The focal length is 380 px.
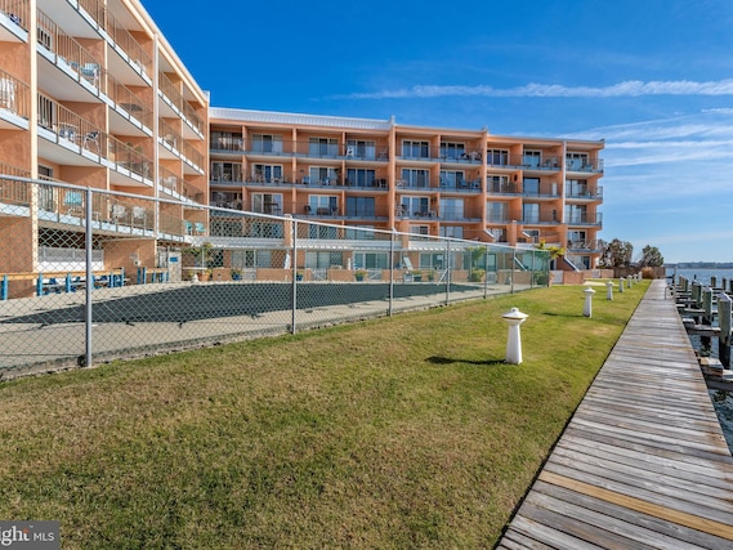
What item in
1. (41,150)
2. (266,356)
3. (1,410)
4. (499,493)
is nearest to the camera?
(499,493)

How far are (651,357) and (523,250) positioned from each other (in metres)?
10.2

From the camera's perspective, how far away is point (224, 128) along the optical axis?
33605mm

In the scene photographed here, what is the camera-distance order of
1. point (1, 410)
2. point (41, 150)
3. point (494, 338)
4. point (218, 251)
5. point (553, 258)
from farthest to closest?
1. point (553, 258)
2. point (218, 251)
3. point (41, 150)
4. point (494, 338)
5. point (1, 410)

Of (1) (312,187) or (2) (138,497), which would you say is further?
(1) (312,187)

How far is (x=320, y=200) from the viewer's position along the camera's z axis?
3478cm

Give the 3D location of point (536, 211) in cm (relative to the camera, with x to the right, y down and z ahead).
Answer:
(1735, -645, 3758)

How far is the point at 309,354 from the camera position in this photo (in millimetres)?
5531

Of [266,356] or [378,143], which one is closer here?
[266,356]

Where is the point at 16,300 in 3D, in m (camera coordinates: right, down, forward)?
(-9.54, 0.70, 10.71)

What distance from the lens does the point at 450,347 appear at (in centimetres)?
649

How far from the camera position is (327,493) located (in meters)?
2.79

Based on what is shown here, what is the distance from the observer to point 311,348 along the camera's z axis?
19.1 ft

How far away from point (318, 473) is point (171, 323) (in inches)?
220

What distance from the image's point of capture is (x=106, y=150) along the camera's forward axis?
16840 millimetres

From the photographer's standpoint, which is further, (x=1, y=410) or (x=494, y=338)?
(x=494, y=338)

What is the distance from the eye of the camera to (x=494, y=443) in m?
3.59

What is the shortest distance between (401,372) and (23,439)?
381 cm

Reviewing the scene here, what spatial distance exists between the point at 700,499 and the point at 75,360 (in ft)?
20.9

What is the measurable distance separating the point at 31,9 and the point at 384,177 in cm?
2642

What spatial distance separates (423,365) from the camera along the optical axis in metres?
5.55

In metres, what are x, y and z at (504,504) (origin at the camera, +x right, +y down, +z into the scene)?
(1.05, 1.74, 2.81)

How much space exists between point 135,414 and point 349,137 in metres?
35.3
